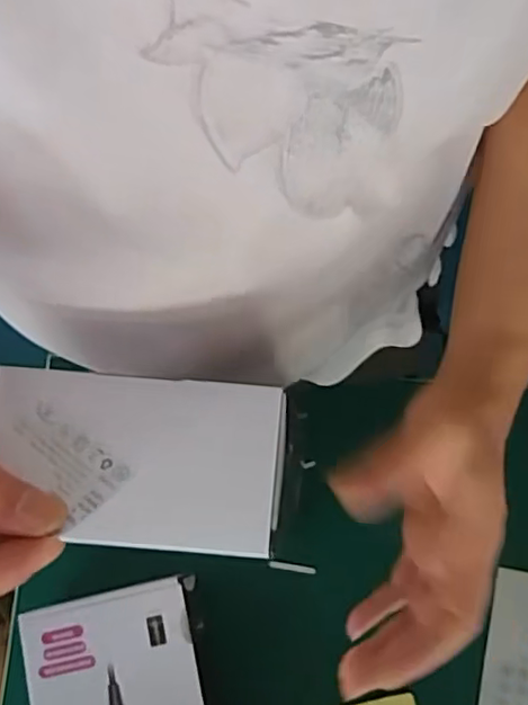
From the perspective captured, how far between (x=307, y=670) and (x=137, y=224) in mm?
462

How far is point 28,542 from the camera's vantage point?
0.235 metres

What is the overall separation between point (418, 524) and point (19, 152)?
267 mm

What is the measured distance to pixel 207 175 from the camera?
28.5cm

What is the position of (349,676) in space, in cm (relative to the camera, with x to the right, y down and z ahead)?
(4.5, 17.1, 34.3)

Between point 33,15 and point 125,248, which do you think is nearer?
point 33,15

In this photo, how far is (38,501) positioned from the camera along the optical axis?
0.789ft

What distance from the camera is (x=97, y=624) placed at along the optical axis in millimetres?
559

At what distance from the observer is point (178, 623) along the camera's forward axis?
0.557 meters

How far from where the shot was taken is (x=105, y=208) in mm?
284

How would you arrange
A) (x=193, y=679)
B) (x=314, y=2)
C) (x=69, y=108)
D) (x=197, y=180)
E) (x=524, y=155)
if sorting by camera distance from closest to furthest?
(x=314, y=2), (x=69, y=108), (x=197, y=180), (x=524, y=155), (x=193, y=679)

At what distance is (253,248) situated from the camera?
1.033ft

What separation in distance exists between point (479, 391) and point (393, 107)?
0.150 m

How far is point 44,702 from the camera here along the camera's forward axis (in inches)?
21.66

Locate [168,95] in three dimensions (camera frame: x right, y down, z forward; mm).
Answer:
(-35, -95, 264)

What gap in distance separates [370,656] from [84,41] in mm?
303

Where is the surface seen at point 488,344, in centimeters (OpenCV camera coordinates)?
(12.5, -0.4, 37.2)

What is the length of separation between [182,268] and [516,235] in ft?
0.651

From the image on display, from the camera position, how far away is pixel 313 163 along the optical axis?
0.978 feet

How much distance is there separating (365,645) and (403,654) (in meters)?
0.035

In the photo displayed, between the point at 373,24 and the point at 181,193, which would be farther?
the point at 181,193

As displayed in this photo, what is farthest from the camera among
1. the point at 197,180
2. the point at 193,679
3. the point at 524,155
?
the point at 193,679
